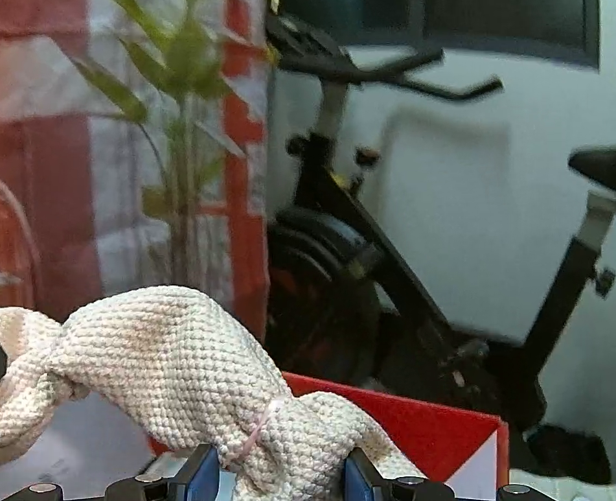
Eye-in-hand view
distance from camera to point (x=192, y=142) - 83.9 cm
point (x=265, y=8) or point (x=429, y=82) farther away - Point (x=429, y=82)
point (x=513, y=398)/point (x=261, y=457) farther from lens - Point (x=513, y=398)
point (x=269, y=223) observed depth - 113.9 cm
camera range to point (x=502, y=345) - 88.8 cm
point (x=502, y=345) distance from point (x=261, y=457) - 86.8 cm
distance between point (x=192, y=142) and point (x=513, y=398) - 79.0 cm
